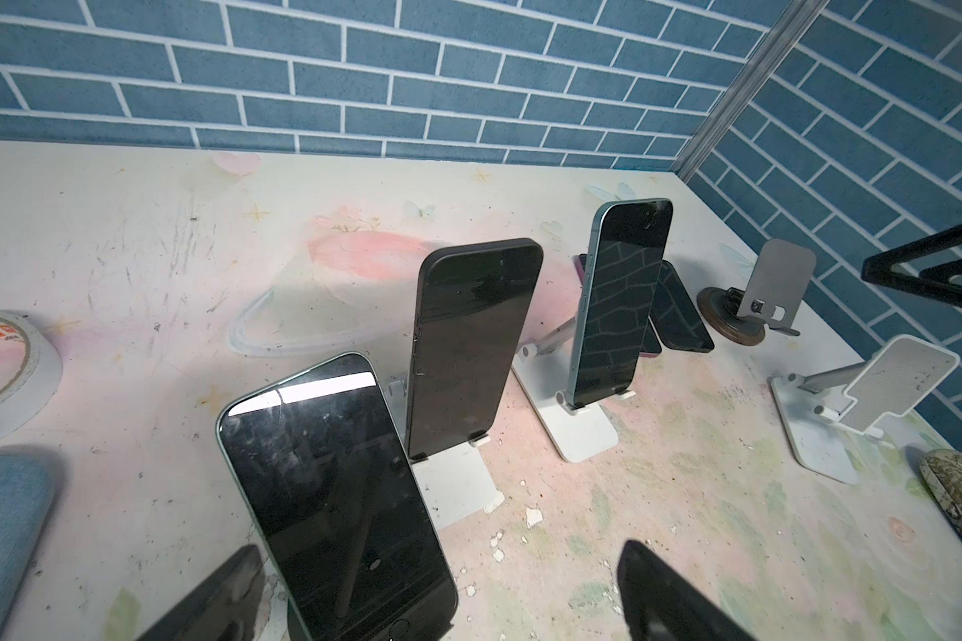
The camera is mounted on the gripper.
**Question:** If someone looks at a mirrored copy of this photo, which side, left or right, should they search for the darker phone at 631,225?
**Answer:** left

**Question:** In a left-to-right scan of the image, is the darker phone at 631,225 met before or after the midpoint?
**Answer:** after

